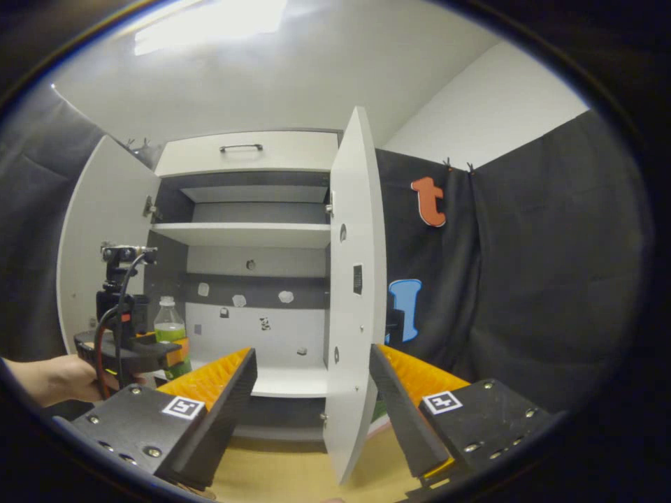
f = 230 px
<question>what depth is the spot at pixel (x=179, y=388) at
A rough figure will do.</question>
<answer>Roughly 7 cm.</answer>
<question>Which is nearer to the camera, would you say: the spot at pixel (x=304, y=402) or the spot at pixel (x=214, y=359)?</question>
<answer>The spot at pixel (x=304, y=402).</answer>
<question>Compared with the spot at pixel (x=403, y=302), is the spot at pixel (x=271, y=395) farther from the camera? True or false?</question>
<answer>False.</answer>
